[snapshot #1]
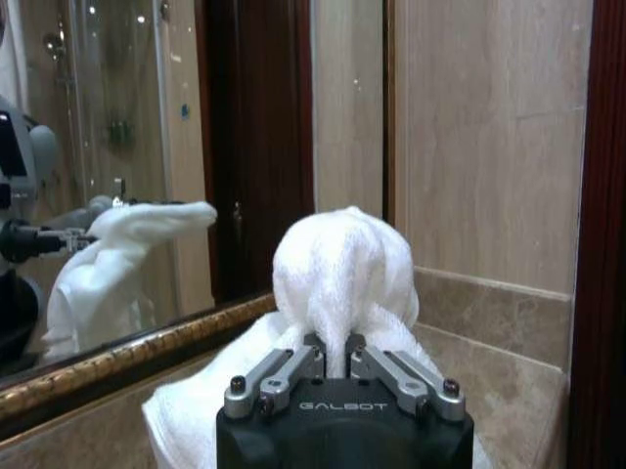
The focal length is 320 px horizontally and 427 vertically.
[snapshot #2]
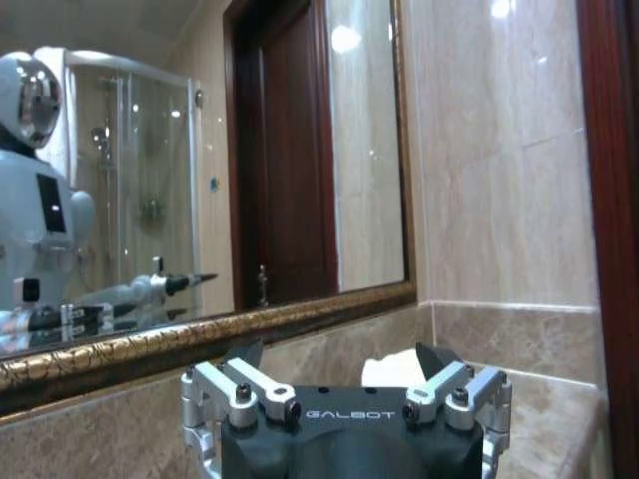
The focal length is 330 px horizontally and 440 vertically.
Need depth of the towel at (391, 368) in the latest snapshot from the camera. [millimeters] Looks like 545mm.
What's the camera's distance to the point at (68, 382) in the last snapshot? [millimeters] Roughly 371mm.
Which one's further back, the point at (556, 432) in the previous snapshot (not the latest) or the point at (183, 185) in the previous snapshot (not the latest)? I think the point at (183, 185) in the previous snapshot (not the latest).
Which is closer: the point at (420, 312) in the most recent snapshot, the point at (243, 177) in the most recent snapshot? The point at (420, 312) in the most recent snapshot is the nearer one.
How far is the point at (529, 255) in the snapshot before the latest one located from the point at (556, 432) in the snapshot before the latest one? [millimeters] They're about 272mm apart.
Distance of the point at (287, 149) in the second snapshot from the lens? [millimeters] 1555mm from the camera.
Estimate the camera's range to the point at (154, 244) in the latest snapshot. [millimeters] Close to 2381mm.
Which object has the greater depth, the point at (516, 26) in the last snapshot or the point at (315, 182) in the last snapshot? It's the point at (315, 182) in the last snapshot.
